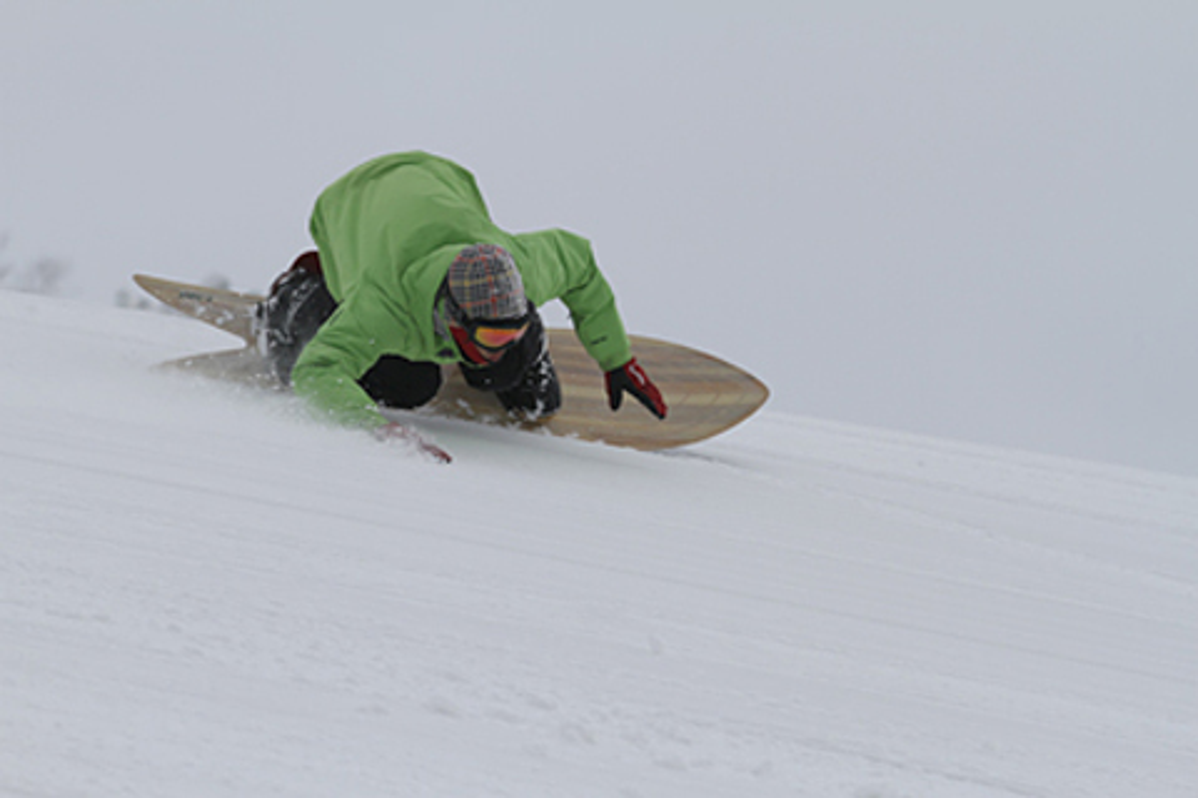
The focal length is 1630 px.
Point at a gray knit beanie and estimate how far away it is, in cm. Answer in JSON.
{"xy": [487, 283], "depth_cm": 371.0}
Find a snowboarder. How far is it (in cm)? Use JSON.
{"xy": [435, 302], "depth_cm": 380.2}
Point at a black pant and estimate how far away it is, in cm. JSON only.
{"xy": [395, 370], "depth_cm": 420.5}
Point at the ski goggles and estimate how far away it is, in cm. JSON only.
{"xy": [490, 327], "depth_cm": 375.5}
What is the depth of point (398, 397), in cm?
427.1
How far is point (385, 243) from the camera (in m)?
3.943
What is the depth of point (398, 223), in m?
3.958
